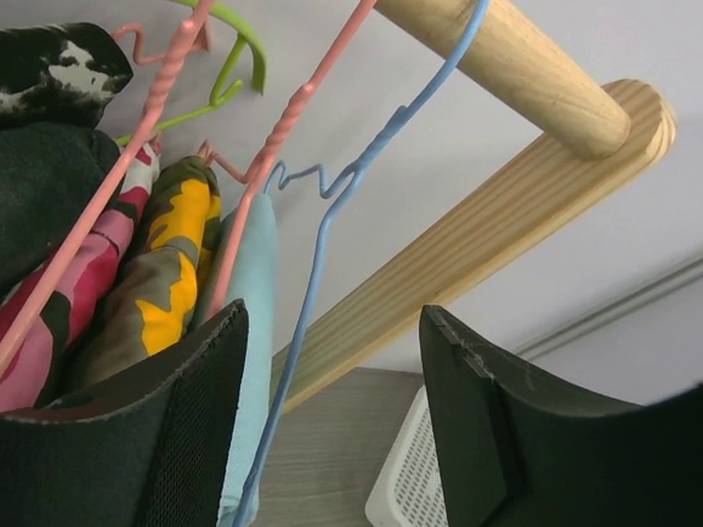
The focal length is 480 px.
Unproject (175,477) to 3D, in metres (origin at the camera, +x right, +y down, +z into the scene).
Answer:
(-0.031, 0.038, 0.083)

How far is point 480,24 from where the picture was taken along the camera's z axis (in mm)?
156

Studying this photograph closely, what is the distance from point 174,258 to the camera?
29.3cm

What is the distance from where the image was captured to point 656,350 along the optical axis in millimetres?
762

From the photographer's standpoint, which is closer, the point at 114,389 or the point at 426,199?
the point at 114,389

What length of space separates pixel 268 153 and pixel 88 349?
164 millimetres

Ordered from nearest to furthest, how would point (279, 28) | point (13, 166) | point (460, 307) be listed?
point (13, 166) < point (279, 28) < point (460, 307)

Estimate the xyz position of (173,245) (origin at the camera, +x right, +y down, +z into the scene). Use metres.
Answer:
(-0.112, -0.011, 0.298)

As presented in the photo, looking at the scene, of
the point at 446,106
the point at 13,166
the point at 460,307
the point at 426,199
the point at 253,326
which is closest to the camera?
the point at 13,166

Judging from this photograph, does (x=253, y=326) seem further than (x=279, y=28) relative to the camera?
No

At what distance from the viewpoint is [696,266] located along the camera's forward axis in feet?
2.355

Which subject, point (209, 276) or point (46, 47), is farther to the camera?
point (209, 276)

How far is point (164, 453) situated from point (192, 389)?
0.016 m

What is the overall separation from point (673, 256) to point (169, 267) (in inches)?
28.84

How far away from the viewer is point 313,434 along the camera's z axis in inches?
28.07

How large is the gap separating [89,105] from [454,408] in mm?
245

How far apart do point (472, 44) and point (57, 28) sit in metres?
0.202

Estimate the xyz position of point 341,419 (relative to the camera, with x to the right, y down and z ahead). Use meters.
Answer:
(-0.016, 0.248, 0.760)

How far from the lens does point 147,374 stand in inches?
3.55

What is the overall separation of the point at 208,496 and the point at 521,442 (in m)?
0.071

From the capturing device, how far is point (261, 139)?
39.6cm

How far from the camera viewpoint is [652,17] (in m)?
0.369

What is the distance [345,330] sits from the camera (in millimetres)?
347
